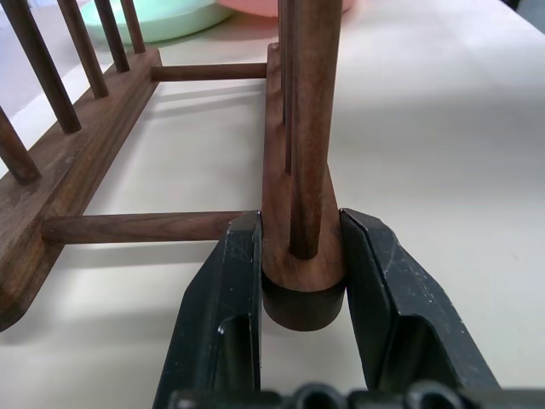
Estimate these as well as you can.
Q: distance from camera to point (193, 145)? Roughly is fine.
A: That's 18 cm.
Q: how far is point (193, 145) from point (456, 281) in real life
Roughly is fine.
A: Just about 14 cm.
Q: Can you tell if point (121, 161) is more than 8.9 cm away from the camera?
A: yes
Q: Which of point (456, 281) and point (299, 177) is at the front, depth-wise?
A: Should be point (299, 177).
